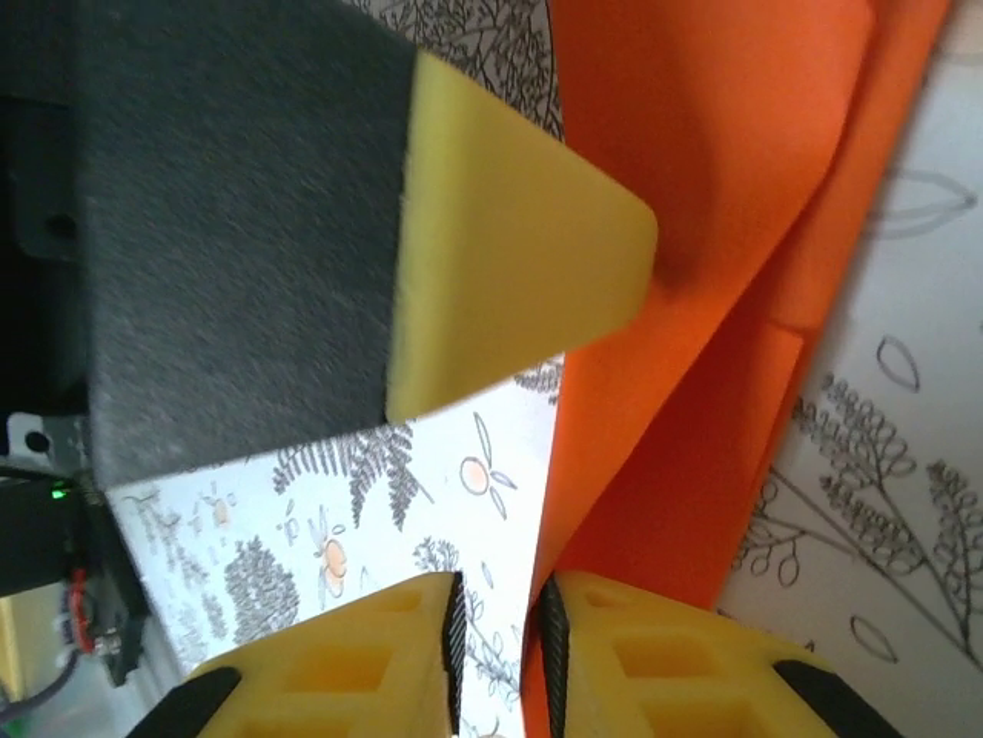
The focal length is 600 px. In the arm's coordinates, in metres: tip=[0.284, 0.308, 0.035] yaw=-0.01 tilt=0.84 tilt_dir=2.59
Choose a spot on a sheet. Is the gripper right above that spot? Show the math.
Sheet: at (722, 185)
Where the gripper would land: (562, 569)
Offset right in the picture ≈ 0.027 m
Offset up in the picture ≈ 0.061 m
Picture right, in the arm's axes = (cos(yaw), sin(yaw)) = (cos(-0.01), sin(-0.01)) = (1.000, -0.010)
Picture up, in the arm's axes = (-sin(yaw), cos(yaw)) = (0.010, 1.000)
Move = offset right × picture right + offset up × picture up = 0.027 × (1.000, -0.010) + 0.061 × (0.010, 1.000) = (0.028, 0.061) m
Goal = tip + move = (0.284, 0.308) + (0.028, 0.061) = (0.312, 0.369) m
Length of the move = √(0.028² + 0.061²) = 0.067 m
Lined up (within 0.02 m)? 0.067 ≥ 0.02, so no
